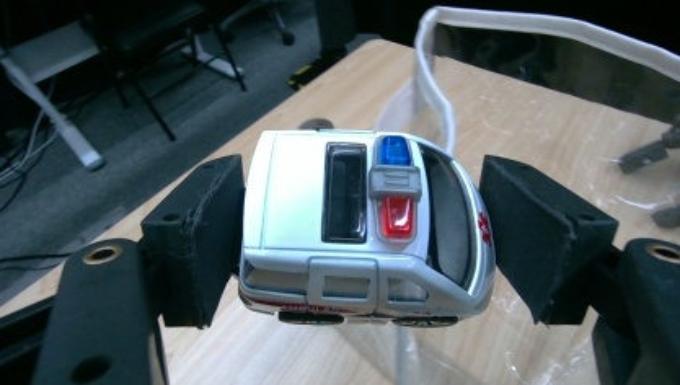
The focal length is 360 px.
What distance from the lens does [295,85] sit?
1.703 meters

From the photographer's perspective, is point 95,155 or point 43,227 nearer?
point 43,227

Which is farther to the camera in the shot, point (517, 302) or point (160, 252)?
point (517, 302)

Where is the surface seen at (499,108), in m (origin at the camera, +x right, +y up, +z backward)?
(0.213, 0.112, -0.470)

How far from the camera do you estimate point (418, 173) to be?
81 millimetres

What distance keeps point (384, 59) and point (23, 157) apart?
1.816m

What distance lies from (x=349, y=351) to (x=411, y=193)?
257 millimetres

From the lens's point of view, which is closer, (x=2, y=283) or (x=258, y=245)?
(x=258, y=245)

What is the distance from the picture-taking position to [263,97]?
1705mm

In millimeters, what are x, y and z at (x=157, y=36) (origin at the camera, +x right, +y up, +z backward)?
(-730, 623, -1407)

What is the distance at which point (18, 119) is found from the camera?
1.679 meters

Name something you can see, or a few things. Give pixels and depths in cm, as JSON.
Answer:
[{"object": "toy ambulance", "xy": [362, 229], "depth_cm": 8.0}]

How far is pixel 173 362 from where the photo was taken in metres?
0.305

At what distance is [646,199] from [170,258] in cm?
45.7

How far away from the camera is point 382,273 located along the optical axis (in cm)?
7.7

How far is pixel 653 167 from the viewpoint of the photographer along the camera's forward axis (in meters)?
0.388

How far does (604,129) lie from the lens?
1.413 feet

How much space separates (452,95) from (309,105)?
20.6 centimetres
